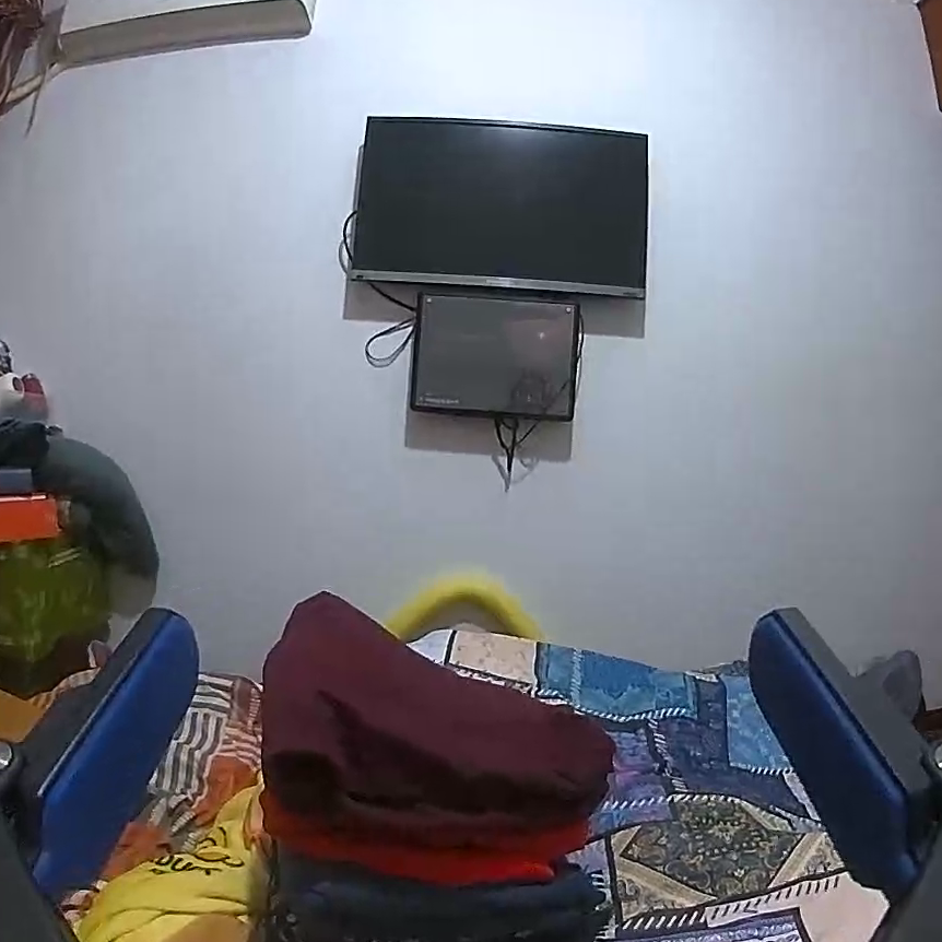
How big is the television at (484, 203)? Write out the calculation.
Actual size ≈ 72.7 cm
Edge pixels: (356, 196), (646, 214)
Size in the image = √((646 − 356)² + (214 − 196)²) = 291 px
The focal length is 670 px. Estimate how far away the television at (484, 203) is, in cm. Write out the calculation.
Depth = focal length × actual size ÷ size in the image = 670 × 72.7 ÷ 291 = 167.4 cm
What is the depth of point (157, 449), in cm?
166.4
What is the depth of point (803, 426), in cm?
166.7
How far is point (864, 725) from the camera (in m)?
0.085
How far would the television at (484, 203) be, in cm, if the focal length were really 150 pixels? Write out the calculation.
Depth = focal length × actual size ÷ size in the image = 150 × 72.7 ÷ 291 = 37.5 cm
